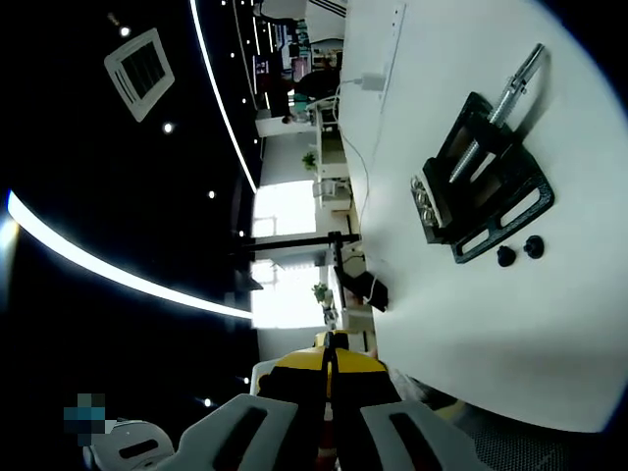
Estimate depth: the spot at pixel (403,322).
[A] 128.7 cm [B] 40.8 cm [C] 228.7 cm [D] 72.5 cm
[B] 40.8 cm
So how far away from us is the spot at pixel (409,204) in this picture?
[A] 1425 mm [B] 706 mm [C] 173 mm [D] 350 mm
[D] 350 mm
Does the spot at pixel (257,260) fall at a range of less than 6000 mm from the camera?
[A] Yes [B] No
[A] Yes
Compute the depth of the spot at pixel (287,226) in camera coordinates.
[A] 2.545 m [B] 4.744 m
[B] 4.744 m
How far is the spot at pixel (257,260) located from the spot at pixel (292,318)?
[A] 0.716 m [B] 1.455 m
[B] 1.455 m
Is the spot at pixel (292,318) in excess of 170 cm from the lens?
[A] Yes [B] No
[A] Yes
